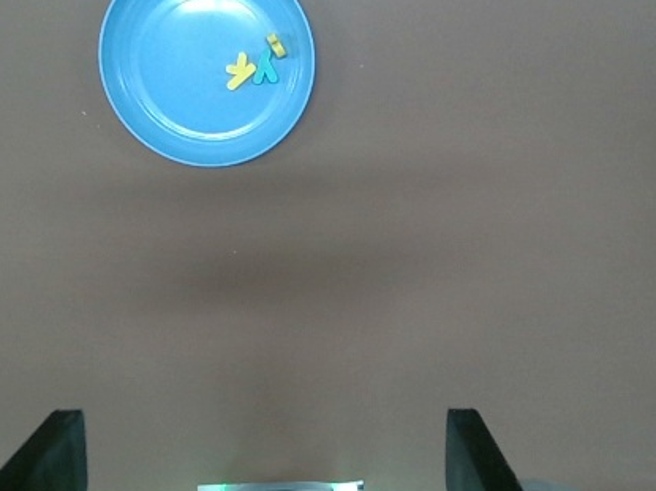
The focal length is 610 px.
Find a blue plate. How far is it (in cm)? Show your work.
Location: (198, 7)
Edges: (100, 57), (313, 57)
Size in the image = 313 - 100 = 213 px
True size ≈ 19.7 cm
Depth = focal length * true size / size in the image = 610 * 19.7 / 213 = 56.4 cm
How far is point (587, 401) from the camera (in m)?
0.699
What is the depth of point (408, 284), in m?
0.654
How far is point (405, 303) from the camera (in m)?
0.660
